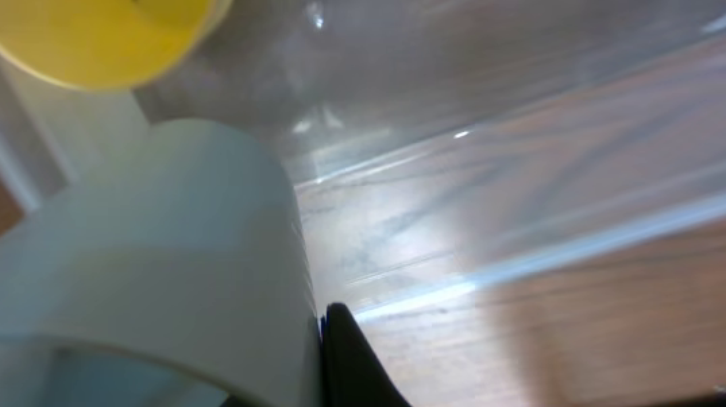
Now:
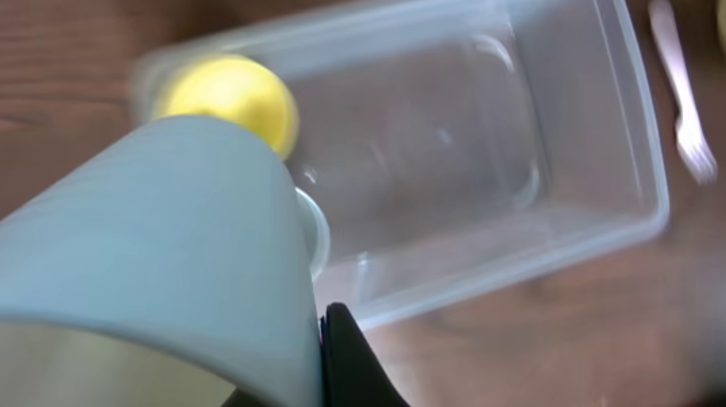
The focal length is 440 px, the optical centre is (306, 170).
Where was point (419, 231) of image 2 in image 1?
[516, 96]
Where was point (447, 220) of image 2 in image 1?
[570, 72]
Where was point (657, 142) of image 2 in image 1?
out of view
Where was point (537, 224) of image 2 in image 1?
out of view
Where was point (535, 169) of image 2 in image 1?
out of view
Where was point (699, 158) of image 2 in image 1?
out of view
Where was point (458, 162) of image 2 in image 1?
out of view
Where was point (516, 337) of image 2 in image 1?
[672, 249]
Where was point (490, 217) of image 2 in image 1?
[657, 60]
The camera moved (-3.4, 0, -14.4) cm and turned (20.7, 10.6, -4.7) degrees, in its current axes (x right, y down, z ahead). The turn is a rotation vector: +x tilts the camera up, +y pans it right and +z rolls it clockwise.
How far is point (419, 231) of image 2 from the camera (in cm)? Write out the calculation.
Same point in image 1: (516, 96)
Lens distortion: small
Without the rotation = (516, 96) rotated by (-20.7, -10.6, 4.7) degrees = (423, 270)
Disparity in y = 270 - 231 = 39 px
Pixels from centre = 270 - 170 = 100 px
Depth = (focal length * move down - pixels from centre * move ahead) / disparity = (440 * 0 - 100 * (-14.4)) / 39 = (0 - (-1440)) / 39 = 1440 / 39 = 36.9 cm
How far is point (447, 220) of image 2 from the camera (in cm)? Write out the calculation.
Same point in image 1: (570, 72)
Lens distortion: small
Without the rotation = (570, 72) rotated by (-20.7, -10.6, 4.7) degrees = (468, 252)
Disparity in y = 252 - 220 = 32 px
Pixels from centre = 252 - 170 = 82 px
Depth = (focal length * move down - pixels from centre * move ahead) / disparity = (440 * 0 - 82 * (-14.4)) / 32 = (0 - (-1180.8)) / 32 = 1180.8 / 32 = 36.9 cm
